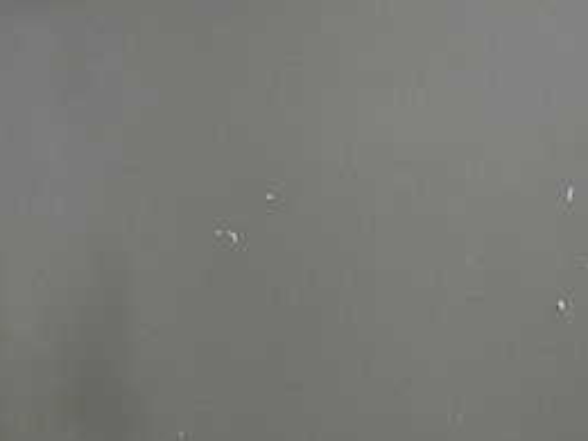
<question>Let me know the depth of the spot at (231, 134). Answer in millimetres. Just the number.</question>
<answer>530</answer>
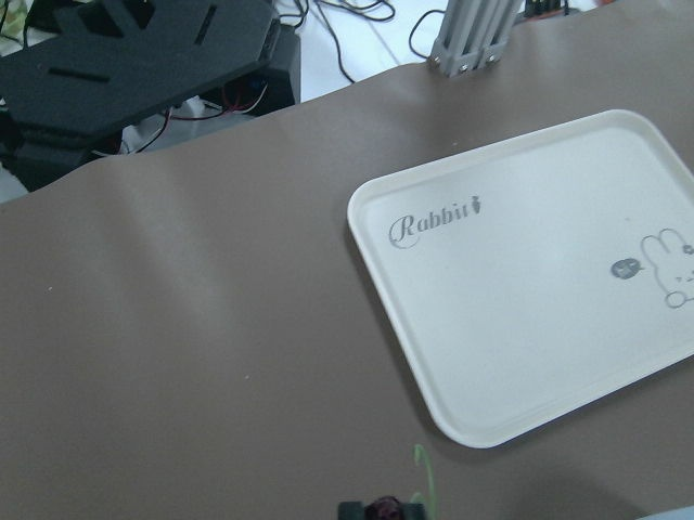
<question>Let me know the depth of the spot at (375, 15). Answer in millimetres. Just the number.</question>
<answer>674</answer>
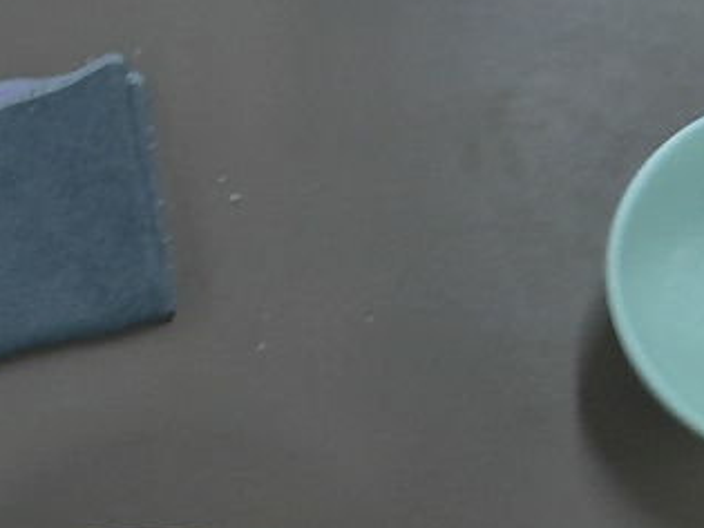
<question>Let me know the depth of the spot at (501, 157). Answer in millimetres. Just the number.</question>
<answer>438</answer>
